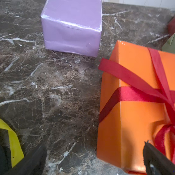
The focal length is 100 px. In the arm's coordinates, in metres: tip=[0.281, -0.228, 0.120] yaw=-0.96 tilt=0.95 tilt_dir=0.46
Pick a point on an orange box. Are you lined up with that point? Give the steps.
Orange box: pixel (135, 126)
Going straight down, the gripper lands at: (81, 147)
Offset right in the image: about 0.049 m
Offset up in the image: about 0.021 m
Image right, in the arm's axes = (cos(yaw), sin(yaw)) = (cos(-0.96), sin(-0.96)) = (0.574, -0.819)
Image up, in the arm's axes = (-sin(yaw), cos(yaw)) = (0.819, 0.574)
Move = offset right * image right + offset up * image up = 0.049 * (0.574, -0.819) + 0.021 * (0.819, 0.574) = (0.045, -0.028) m
New position = tip + move = (0.281, -0.228) + (0.045, -0.028) = (0.326, -0.256) m
Distance to move = sqrt(0.045^2 + (-0.028)^2) = 0.053 m
Lined up (within 0.02 m)? 0.053 >= 0.02, so no
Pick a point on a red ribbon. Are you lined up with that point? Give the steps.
Red ribbon: pixel (128, 94)
Going straight down, the gripper lands at: (81, 147)
Offset right in the image: about 0.046 m
Offset up in the image: about 0.057 m
Image right, in the arm's axes = (cos(yaw), sin(yaw)) = (cos(-0.96), sin(-0.96)) = (0.574, -0.819)
Image up, in the arm's axes = (-sin(yaw), cos(yaw)) = (0.819, 0.574)
Move = offset right * image right + offset up * image up = 0.046 * (0.574, -0.819) + 0.057 * (0.819, 0.574) = (0.073, -0.005) m
New position = tip + move = (0.281, -0.228) + (0.073, -0.005) = (0.354, -0.233) m
Distance to move = sqrt(0.073^2 + (-0.005)^2) = 0.073 m
Lined up (within 0.02 m)? 0.073 >= 0.02, so no
